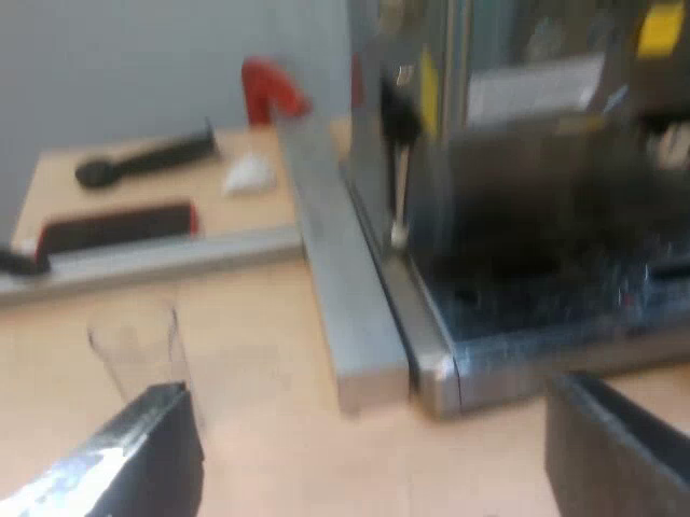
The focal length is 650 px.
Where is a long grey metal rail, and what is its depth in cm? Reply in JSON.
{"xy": [345, 312], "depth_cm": 48.8}
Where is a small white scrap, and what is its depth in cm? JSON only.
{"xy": [248, 175], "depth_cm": 69.1}
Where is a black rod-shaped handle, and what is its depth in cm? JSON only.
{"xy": [146, 159], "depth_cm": 72.6}
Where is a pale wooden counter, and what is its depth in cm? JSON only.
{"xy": [270, 431], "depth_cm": 47.0}
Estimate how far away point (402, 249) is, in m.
0.518
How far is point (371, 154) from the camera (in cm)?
54.7
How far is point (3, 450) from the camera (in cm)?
46.6
